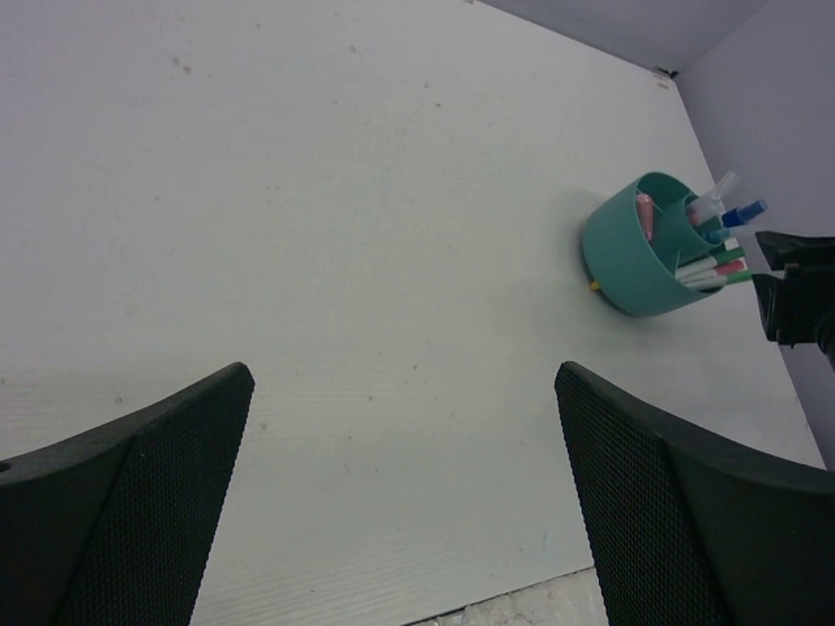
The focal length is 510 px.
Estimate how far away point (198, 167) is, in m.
0.403
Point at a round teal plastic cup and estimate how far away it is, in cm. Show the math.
Position in the image: (633, 270)
Opposite edges: (626, 188), (669, 311)
Span in the image = √((669 − 626)² + (311 − 188)²) = 130 px
True span ≈ 13.9 cm
Depth = focal length × true span / span in the image = 510 × 13.9 / 130 = 54.5 cm
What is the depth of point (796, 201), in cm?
76.6
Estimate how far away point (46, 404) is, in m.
0.302
